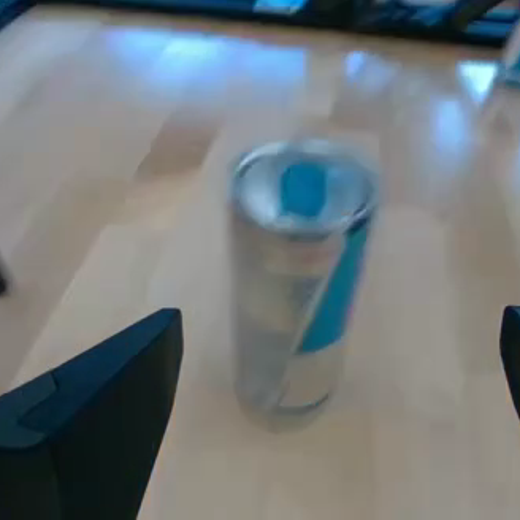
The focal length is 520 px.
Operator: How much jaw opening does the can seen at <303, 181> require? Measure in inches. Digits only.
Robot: 1.9
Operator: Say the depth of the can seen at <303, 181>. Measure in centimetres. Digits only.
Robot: 18.2
